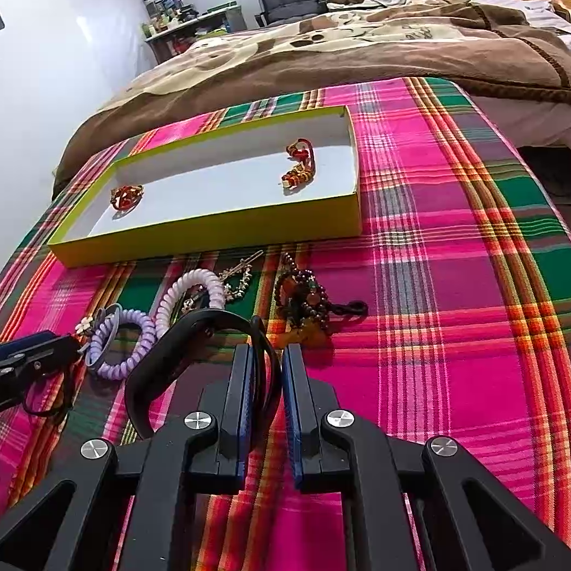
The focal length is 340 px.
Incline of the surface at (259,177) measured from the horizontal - 2 deg
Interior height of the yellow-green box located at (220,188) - 3cm
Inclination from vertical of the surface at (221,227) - 3 deg
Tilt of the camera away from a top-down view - 42 deg
